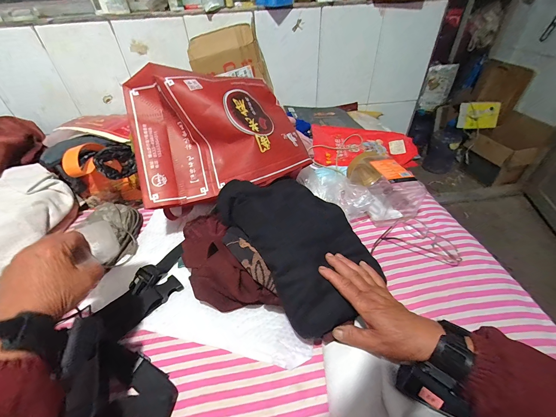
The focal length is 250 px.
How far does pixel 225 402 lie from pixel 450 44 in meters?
2.123

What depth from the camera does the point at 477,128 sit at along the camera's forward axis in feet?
4.933

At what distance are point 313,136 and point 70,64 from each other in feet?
2.443

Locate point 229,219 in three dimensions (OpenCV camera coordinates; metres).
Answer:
(-0.082, 0.019, 0.435)

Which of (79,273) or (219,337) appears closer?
(79,273)

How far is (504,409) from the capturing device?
0.861ft

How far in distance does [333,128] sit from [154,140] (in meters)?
0.532

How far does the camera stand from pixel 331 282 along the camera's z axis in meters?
0.355

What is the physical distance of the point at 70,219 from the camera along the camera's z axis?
59.3cm

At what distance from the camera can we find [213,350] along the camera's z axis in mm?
381

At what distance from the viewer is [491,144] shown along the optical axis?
1.431 m

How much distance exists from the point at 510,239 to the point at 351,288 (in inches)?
49.98

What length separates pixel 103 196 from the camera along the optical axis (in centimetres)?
61.3

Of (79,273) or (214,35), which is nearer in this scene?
(79,273)

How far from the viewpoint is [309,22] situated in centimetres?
76.7

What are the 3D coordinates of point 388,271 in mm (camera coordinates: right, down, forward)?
(205, 118, 475)

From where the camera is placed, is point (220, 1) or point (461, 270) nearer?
point (461, 270)

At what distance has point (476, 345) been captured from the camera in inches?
11.45

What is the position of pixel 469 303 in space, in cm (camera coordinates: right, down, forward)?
(32.0, 15.8, 42.5)

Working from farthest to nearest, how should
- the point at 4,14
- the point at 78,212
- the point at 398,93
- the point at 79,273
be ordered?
1. the point at 398,93
2. the point at 4,14
3. the point at 78,212
4. the point at 79,273

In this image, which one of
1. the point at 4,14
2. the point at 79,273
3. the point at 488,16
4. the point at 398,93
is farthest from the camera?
the point at 488,16

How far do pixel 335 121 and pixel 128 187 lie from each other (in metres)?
0.643

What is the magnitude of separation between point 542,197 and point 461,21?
108.3cm
